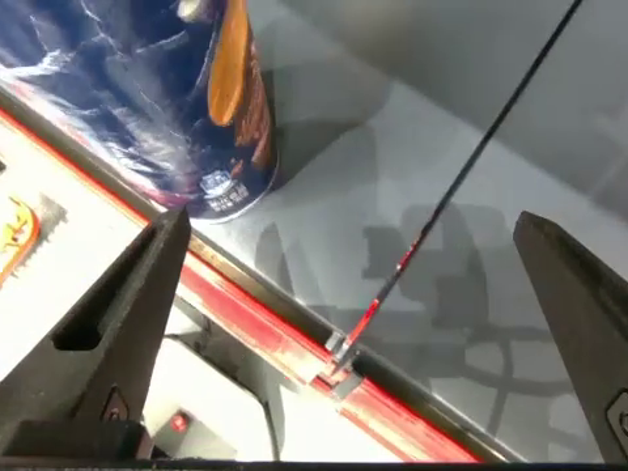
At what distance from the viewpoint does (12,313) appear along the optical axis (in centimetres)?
113.6

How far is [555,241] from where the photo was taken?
4.05 inches

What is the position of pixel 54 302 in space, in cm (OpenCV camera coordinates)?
(-69.5, 18.1, 115.8)

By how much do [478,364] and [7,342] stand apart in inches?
50.84

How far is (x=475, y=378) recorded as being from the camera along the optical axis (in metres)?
0.195

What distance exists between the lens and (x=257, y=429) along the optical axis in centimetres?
91.3

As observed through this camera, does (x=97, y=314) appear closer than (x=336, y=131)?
Yes

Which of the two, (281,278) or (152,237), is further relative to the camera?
(281,278)

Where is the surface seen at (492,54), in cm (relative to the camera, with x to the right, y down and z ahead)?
(10.6, -10.8, 25.1)

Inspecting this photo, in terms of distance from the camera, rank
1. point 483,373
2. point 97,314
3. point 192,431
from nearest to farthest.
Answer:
1. point 97,314
2. point 483,373
3. point 192,431

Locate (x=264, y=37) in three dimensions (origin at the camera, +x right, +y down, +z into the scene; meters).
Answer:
(-0.029, -0.116, 0.249)

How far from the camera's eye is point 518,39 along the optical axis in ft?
0.836

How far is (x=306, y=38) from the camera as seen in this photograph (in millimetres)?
250

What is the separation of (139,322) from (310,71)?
194 millimetres

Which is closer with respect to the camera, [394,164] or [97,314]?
[97,314]

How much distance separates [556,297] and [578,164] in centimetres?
16.7

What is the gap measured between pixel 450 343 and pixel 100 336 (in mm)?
161

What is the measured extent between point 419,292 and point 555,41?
180 millimetres

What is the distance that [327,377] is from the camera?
202mm

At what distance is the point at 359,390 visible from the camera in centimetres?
19.6

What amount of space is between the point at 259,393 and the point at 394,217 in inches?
32.65

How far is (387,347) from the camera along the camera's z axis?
19.8 cm

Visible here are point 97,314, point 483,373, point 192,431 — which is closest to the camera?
point 97,314
